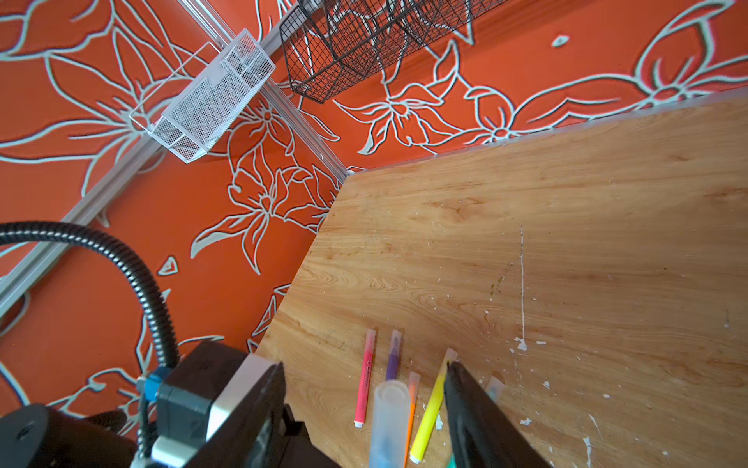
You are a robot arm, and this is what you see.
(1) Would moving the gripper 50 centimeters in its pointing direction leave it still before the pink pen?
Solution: No.
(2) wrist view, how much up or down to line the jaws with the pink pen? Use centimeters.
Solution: 30.7 centimeters down.
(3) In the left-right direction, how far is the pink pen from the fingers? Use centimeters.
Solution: 0.4 centimeters left.
